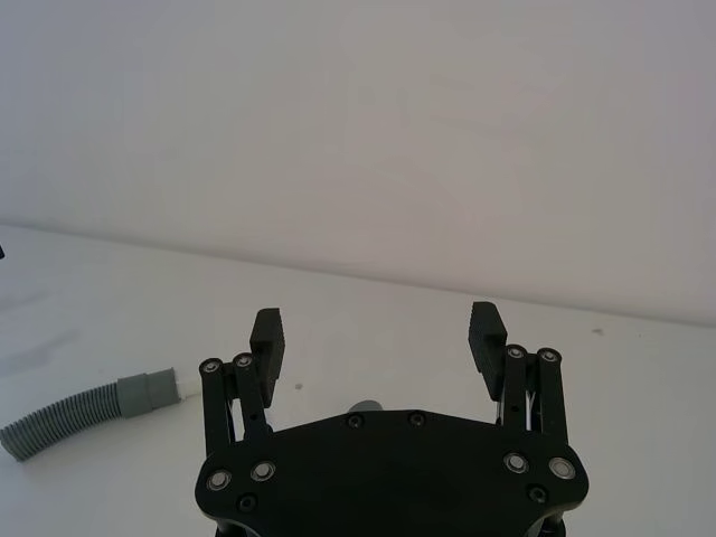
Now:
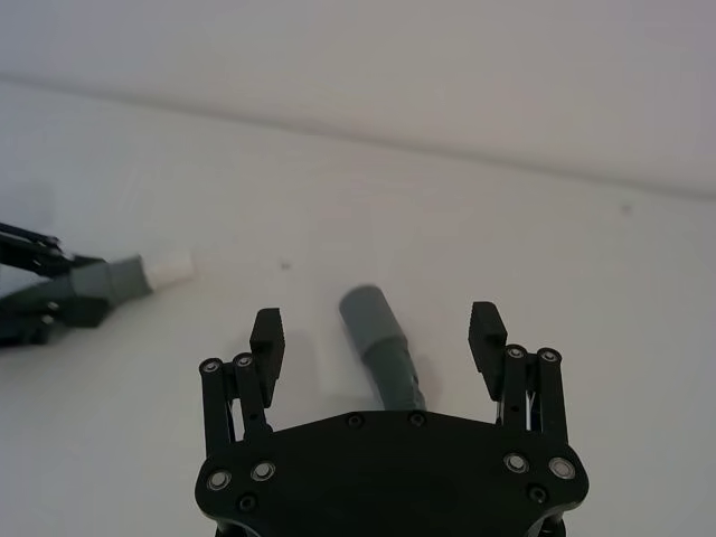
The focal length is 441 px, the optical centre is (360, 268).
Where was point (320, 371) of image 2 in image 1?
hidden
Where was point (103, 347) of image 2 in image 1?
[135, 449]
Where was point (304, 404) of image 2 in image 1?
hidden
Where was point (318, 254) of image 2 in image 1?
[324, 370]
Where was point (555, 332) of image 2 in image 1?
hidden
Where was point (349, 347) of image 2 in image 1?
hidden
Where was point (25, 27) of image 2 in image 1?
[97, 188]
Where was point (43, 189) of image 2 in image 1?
[94, 314]
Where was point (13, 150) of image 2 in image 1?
[74, 282]
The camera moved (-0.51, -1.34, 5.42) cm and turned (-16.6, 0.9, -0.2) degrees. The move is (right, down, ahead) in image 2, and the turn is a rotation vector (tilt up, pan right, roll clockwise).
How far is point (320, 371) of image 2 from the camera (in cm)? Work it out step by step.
In image 1: hidden, so can't triangulate
Depth ≈ 24.8 cm
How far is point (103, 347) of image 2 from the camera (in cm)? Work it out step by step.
In image 1: (135, 449)
Lens distortion: small
Corrected for the turn = (135, 449) rotated by (16.6, -0.9, 0.2) degrees = (142, 312)
Parallax in x = 142 - 103 = 39 px
Pixels from centre = 142 - 360 = -218 px
Depth = (focal length · move right - pixels from centre · move ahead) / parallax = (441 · (-0.51) - (-218) · 5.42) / 39 = (-224.91 - (-1181.56)) / 39 = 956.65 / 39 = 24.5 cm
